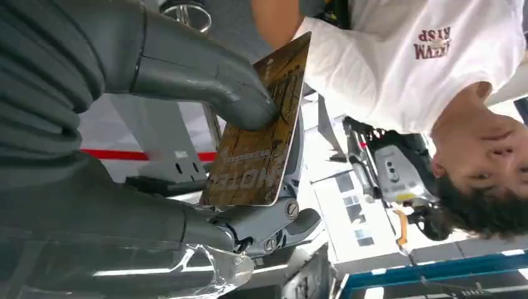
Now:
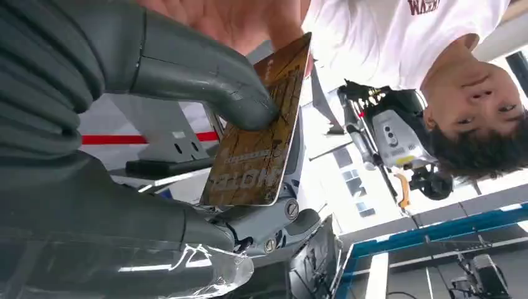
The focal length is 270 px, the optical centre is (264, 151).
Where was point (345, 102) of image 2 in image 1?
[349, 133]
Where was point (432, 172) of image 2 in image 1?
[431, 211]
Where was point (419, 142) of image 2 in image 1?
[420, 180]
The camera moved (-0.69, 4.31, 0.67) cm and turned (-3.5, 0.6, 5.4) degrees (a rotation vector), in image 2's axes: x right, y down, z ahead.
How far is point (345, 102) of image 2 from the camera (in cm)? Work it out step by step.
Same point in image 1: (349, 133)
Lens distortion: small
Corrected for the turn = (349, 133) rotated by (3.5, -0.6, -5.4) degrees = (344, 109)
Shift in y = 109 - 102 = 7 px, too small to triangulate
Depth ≈ 180.7 cm
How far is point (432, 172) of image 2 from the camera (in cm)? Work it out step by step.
Same point in image 1: (431, 211)
Lens distortion: small
Corrected for the turn = (431, 211) rotated by (3.5, -0.6, -5.4) degrees = (430, 178)
Shift in y = 178 - 172 = 6 px, too small to triangulate
Depth ≈ 178.1 cm
